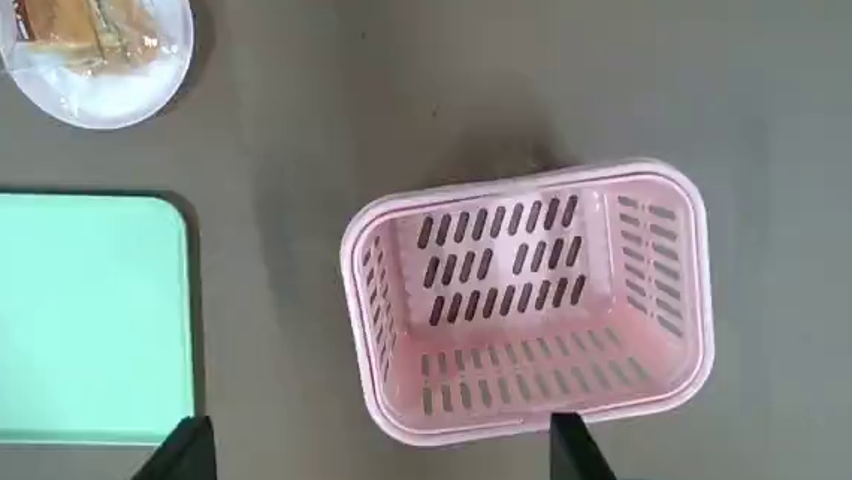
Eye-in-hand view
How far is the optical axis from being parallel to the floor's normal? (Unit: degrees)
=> 12°
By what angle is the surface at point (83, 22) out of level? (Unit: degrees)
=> 18°
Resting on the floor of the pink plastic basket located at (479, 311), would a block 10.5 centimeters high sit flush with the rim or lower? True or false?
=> True
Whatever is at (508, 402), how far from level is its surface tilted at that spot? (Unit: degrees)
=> 84°
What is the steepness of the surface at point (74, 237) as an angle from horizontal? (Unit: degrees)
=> 0°
